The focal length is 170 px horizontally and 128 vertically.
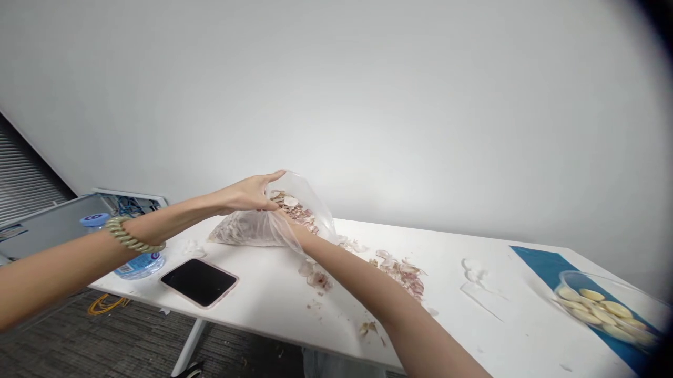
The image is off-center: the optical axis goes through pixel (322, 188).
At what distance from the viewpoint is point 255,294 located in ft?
1.073

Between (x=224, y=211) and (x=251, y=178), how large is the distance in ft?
0.226

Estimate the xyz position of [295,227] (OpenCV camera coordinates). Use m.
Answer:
(-0.054, 0.102, 0.326)

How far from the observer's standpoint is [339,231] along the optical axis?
20.59 inches

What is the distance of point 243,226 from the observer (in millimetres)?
361

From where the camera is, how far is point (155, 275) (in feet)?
1.190

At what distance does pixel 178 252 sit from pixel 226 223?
0.164 m

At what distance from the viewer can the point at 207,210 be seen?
0.197 m

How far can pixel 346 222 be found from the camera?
1.961ft

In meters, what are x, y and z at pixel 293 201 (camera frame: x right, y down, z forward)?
(-0.076, 0.045, 0.424)

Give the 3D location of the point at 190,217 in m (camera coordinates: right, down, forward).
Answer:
(-0.155, 0.045, 0.193)

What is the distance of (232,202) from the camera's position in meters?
0.206

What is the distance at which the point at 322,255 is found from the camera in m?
0.262

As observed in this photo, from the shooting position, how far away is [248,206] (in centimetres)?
21.8

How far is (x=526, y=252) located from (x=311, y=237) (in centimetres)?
64.5

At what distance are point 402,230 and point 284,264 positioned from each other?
0.397 meters

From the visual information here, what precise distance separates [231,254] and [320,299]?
0.257 meters

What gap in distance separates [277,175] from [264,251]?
0.296 m
